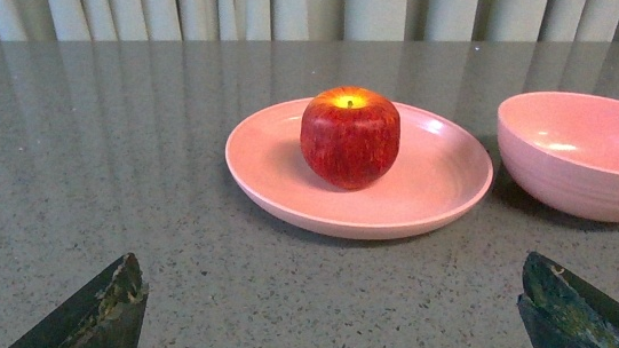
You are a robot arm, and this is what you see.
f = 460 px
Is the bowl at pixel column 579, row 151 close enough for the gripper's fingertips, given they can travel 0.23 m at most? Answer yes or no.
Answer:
No.
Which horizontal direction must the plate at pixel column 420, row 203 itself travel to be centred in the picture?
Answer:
Left.
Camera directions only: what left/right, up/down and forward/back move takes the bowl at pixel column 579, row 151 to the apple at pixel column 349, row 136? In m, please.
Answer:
0.200 m left; 0.008 m up; 0.073 m back.
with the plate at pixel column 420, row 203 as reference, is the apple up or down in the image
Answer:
Up.
